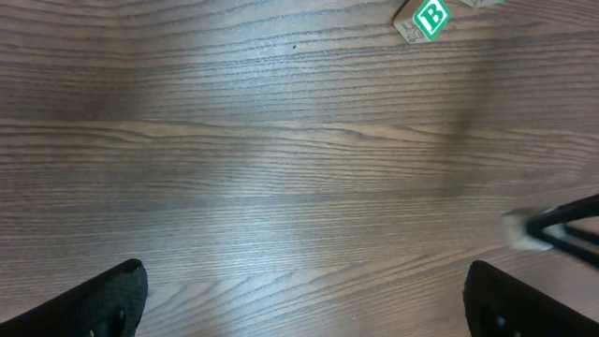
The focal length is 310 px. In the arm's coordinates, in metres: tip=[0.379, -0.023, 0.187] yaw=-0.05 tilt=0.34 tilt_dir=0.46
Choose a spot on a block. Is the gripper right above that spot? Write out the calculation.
Block: pixel (421, 20)
Where the gripper would land: (234, 146)
Offset right in the picture ≈ 0.159 m
Offset up in the picture ≈ 0.110 m
Picture right, in the arm's axes = (cos(yaw), sin(yaw)) = (cos(-0.05), sin(-0.05)) = (0.999, -0.050)
Picture up, in the arm's axes = (-sin(yaw), cos(yaw)) = (0.050, 0.999)
Move = offset right × picture right + offset up × picture up = 0.159 × (0.999, -0.050) + 0.110 × (0.050, 0.999) = (0.164, 0.102) m
Goal = tip + move = (0.379, -0.023) + (0.164, 0.102) = (0.543, 0.079) m
Distance to move = √(0.164² + 0.102²) = 0.193 m
Lined up (within 0.02 m)? 0.193 ≥ 0.02, so no
